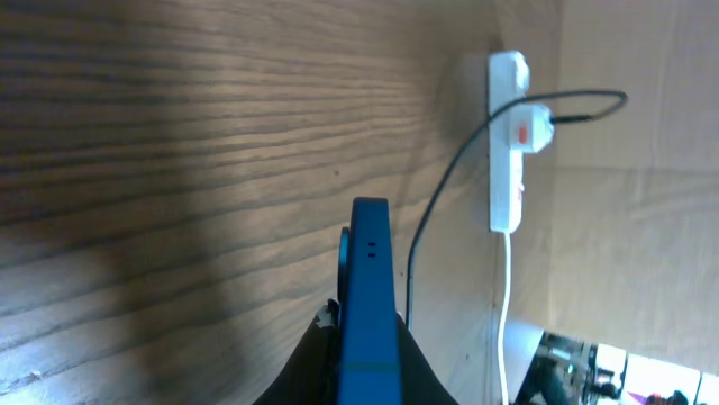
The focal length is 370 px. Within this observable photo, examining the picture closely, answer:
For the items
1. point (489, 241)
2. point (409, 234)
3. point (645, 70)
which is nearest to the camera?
point (409, 234)

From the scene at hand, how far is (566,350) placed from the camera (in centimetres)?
194.7

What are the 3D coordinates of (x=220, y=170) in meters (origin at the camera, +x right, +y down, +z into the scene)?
(-0.059, -0.013, 0.151)

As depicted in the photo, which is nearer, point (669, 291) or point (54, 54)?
point (54, 54)

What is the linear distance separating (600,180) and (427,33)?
62.0 cm

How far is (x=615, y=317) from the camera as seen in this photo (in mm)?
773

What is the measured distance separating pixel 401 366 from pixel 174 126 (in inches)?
4.65

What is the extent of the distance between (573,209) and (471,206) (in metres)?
0.500

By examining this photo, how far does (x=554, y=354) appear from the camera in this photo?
6.417ft

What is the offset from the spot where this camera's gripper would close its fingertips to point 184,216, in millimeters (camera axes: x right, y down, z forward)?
(-68, -28, 45)

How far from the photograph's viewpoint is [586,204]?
2.468 ft

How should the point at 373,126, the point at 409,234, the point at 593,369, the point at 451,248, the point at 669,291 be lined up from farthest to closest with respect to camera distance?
the point at 593,369, the point at 669,291, the point at 451,248, the point at 409,234, the point at 373,126

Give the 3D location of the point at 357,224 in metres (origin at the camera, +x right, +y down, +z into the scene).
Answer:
(-0.001, 0.006, 0.101)

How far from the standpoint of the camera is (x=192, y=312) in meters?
0.146

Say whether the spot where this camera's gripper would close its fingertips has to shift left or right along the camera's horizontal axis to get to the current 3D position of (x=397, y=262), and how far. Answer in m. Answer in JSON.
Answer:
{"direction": "right", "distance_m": 0.027}

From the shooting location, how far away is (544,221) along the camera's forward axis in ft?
2.384

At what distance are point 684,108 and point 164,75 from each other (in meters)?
0.802

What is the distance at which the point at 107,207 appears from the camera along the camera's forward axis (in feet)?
0.391

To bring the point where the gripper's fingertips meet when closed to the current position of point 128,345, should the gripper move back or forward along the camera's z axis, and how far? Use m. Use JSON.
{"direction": "forward", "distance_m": 0.033}

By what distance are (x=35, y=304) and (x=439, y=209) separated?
27.9 centimetres

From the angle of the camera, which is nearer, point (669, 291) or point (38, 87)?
point (38, 87)

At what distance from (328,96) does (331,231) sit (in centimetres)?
7.6

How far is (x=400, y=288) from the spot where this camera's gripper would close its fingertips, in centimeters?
19.2

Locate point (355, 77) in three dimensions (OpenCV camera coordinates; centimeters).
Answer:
(-0.4, -7.5, 21.8)

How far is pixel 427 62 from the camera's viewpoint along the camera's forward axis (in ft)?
0.950

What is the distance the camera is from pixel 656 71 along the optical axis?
0.631 meters
